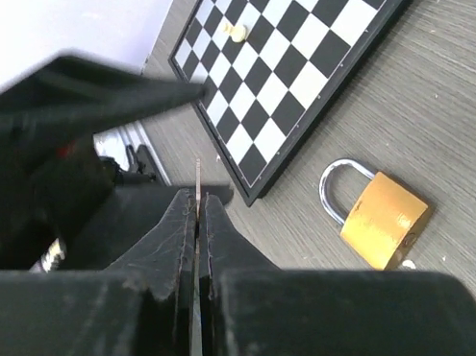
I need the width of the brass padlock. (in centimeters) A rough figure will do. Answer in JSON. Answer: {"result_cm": 6}
